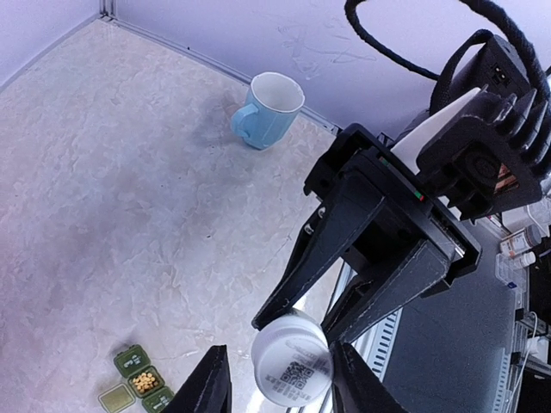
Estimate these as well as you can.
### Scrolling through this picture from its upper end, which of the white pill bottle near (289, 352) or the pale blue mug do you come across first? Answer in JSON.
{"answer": "the pale blue mug"}

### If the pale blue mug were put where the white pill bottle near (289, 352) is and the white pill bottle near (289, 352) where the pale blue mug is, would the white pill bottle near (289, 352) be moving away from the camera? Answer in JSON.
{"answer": "yes"}

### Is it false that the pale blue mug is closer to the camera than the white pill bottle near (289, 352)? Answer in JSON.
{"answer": "yes"}

